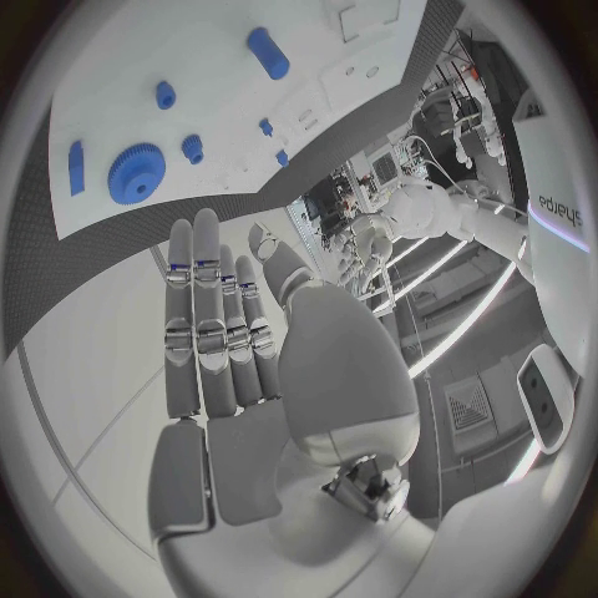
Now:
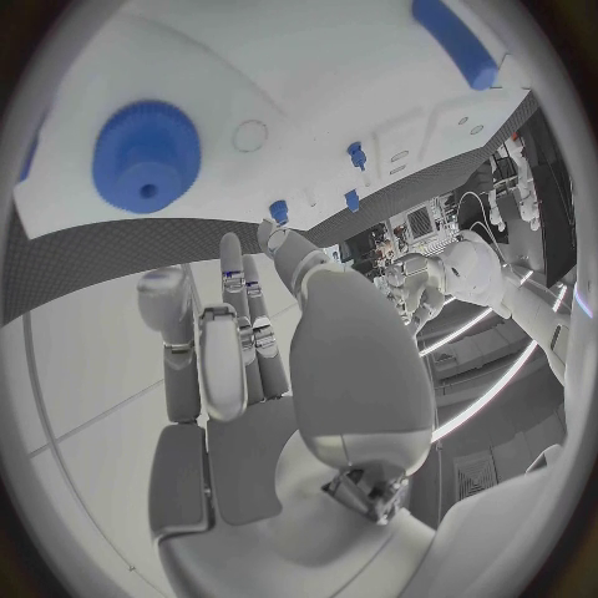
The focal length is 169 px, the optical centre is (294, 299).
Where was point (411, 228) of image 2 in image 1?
[378, 176]
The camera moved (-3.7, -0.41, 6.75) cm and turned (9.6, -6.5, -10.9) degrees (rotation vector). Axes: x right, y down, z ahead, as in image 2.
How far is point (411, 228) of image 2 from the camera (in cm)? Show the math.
In image 1: (378, 176)
Lens distortion: too large to triangulate
Depth ~ 246.1 cm
